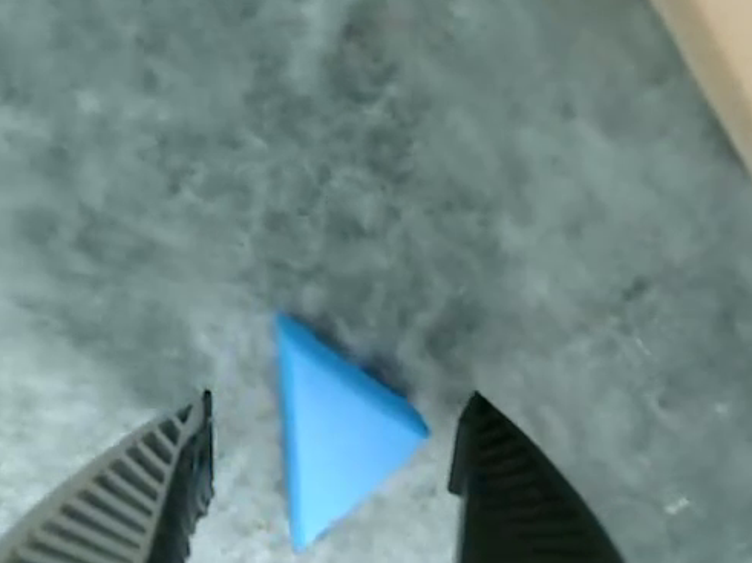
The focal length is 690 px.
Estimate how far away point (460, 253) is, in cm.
11.0
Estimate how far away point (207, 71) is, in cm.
9.4
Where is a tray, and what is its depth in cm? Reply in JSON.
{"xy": [722, 22], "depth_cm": 8.9}
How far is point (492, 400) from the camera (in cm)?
12.5
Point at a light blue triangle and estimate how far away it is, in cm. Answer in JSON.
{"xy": [337, 430], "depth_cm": 11.7}
